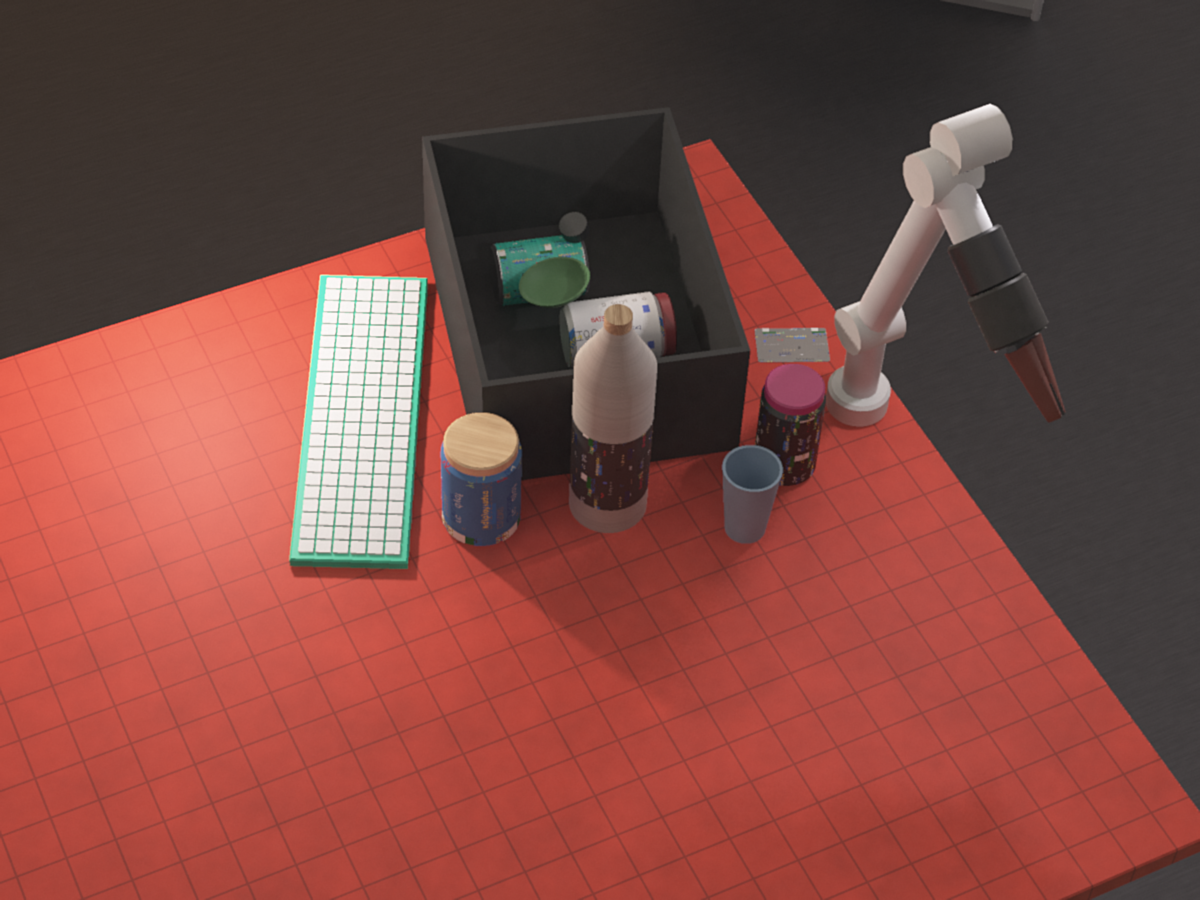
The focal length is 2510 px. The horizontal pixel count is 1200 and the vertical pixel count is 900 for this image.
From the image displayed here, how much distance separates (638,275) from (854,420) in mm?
342

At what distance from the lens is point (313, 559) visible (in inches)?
108.43

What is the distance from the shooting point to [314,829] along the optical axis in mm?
2551

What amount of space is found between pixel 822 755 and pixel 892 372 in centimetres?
140.8

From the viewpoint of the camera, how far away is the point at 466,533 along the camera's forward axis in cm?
277.0

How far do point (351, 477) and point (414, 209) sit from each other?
1386 mm

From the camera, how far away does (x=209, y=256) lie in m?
4.059

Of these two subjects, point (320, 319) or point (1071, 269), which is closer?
point (320, 319)

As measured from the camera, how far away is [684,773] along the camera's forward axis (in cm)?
260.8

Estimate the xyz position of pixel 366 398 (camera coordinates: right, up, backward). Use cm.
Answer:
(-27.0, 6.0, -290.2)

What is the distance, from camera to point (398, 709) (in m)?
2.648

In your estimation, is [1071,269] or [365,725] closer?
[365,725]

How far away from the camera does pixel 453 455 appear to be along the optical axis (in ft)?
8.845

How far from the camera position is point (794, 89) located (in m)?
4.363

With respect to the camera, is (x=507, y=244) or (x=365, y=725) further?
(x=507, y=244)

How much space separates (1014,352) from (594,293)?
69.5cm

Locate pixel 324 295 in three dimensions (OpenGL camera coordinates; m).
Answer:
(-0.330, 0.185, -3.008)
